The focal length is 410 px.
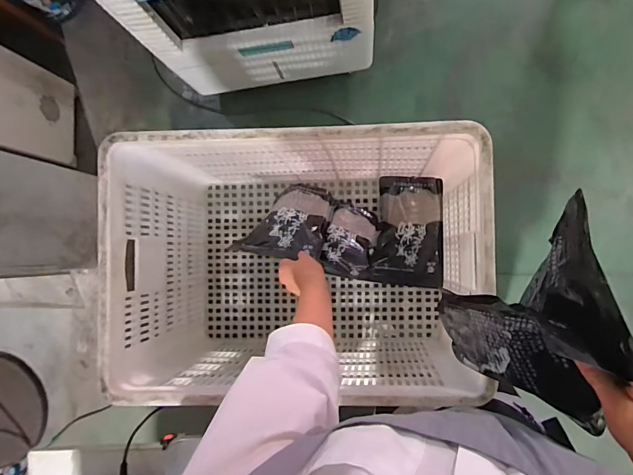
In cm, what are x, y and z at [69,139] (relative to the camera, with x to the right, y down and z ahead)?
(-88.9, -35.3, 155.7)

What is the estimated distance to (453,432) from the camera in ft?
1.02

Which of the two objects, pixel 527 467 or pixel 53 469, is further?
pixel 53 469

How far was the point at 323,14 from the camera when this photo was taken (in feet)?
3.52

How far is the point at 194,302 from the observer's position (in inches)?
37.69

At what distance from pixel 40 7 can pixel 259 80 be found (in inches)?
32.87

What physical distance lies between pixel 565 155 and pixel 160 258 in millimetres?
1301

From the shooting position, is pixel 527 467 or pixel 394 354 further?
pixel 394 354

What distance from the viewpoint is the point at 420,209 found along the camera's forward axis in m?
0.91

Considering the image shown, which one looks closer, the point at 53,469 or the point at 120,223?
the point at 120,223

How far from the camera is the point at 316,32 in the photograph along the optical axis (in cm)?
112.3

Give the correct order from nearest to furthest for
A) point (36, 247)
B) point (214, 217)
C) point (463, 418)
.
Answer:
point (463, 418) → point (214, 217) → point (36, 247)

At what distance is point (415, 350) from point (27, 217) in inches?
44.53

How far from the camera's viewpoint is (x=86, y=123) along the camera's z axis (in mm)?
1605

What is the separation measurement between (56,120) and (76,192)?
0.957 feet

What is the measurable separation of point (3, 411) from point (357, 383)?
1.50 m

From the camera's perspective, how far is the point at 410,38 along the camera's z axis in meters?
1.35

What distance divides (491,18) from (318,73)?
0.65m

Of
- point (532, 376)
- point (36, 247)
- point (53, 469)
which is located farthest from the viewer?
point (36, 247)

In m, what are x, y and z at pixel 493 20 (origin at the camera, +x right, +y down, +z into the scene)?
(0.611, -0.749, 1.349)

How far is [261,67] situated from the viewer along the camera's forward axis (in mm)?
1286

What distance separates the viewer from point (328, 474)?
28.6cm

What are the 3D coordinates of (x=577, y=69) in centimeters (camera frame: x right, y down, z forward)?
(86.8, -55.9, 127.4)
